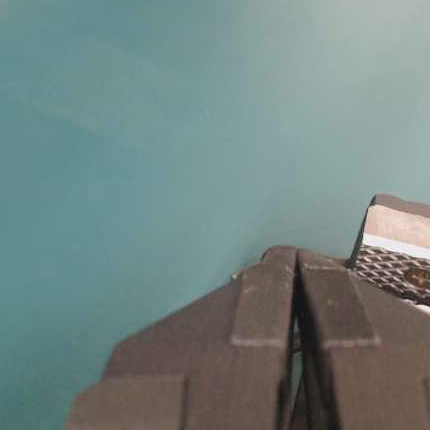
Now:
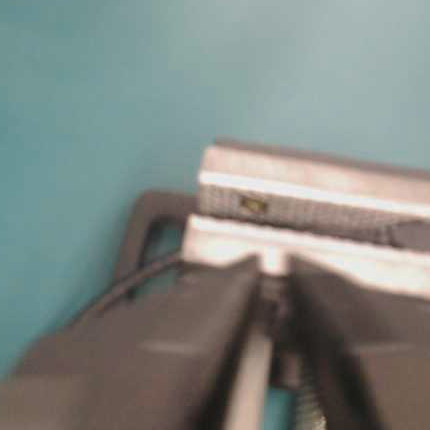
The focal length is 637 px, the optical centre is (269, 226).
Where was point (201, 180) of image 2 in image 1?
[364, 243]
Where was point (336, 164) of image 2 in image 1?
out of view
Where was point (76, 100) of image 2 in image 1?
[198, 138]
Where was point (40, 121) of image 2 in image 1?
[158, 157]
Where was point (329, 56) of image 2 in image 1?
out of view
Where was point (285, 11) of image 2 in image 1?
[426, 62]
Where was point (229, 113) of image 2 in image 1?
[366, 167]
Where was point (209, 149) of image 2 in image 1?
[373, 208]
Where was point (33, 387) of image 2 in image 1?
on the gripper
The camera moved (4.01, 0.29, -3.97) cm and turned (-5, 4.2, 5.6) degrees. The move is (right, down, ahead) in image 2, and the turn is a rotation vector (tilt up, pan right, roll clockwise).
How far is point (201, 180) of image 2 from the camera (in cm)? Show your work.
In image 1: (364, 243)
Lens distortion: small
Without the rotation = (364, 243) rotated by (5, -4.2, -5.6) degrees = (315, 180)
Disparity in x = 315 − 201 = 114 px
Pixels from centre = 315 − 269 = 46 px
Depth = (focal length × move right − pixels from centre × move ahead) / disparity = (637 × 4.01 − 46 × (-3.97)) / 114 = (2554.37 − (-182.62)) / 114 = 2736.99 / 114 = 24.0 cm
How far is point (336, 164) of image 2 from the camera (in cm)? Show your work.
In image 1: out of view, so can't triangulate
Depth by eye ≈ 25.3 cm
